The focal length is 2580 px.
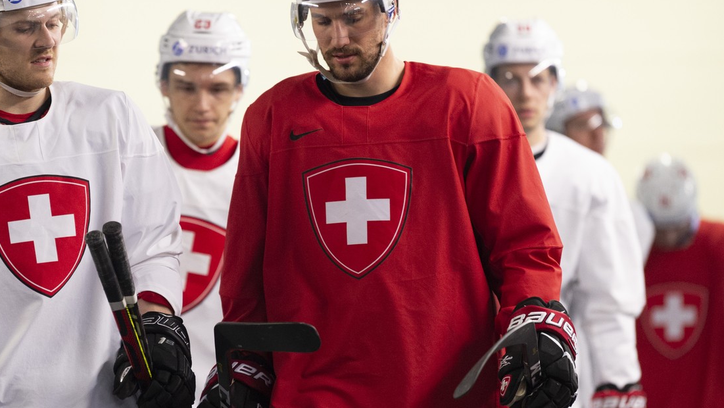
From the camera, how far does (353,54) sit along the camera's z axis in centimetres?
558

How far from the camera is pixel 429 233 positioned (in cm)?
552

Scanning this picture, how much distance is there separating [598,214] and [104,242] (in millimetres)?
3397

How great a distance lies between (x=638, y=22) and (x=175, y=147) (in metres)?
11.4

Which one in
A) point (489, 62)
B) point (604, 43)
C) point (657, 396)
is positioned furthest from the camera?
point (604, 43)

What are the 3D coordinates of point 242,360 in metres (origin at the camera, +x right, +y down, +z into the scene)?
(-0.27, 0.35, 5.74)

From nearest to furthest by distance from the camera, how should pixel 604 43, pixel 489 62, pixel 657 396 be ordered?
pixel 489 62 → pixel 657 396 → pixel 604 43

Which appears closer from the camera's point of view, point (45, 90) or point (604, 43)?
point (45, 90)

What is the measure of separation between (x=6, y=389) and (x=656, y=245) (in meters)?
6.31

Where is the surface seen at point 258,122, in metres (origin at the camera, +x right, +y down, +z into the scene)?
(-0.23, -0.19, 5.84)

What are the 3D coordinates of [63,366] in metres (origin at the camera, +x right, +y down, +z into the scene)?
(-0.65, 0.36, 5.63)

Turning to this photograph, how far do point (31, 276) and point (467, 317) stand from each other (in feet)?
3.14

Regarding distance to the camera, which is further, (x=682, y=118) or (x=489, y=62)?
(x=682, y=118)

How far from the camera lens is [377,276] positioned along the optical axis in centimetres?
548

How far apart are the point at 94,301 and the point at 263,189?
46 centimetres

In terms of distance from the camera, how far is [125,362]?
18.5 ft

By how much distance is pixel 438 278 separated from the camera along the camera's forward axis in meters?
5.48

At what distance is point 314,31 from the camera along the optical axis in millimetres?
5709

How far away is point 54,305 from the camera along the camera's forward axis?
5631mm

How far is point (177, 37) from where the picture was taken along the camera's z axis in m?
8.56

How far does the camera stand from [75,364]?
566 cm

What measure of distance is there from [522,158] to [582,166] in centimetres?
269

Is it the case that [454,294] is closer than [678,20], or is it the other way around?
[454,294]
